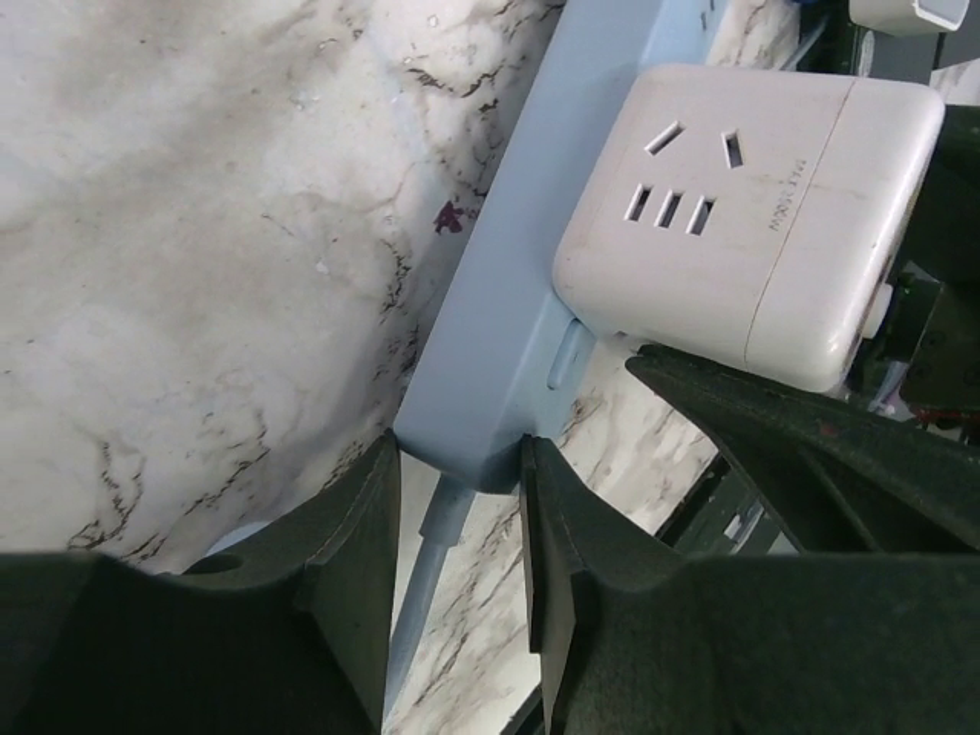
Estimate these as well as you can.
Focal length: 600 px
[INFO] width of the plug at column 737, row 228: 58 millimeters
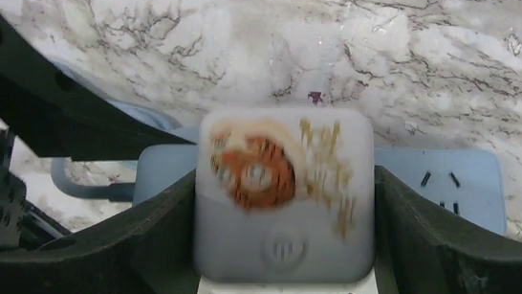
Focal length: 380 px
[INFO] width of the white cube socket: 55 millimeters
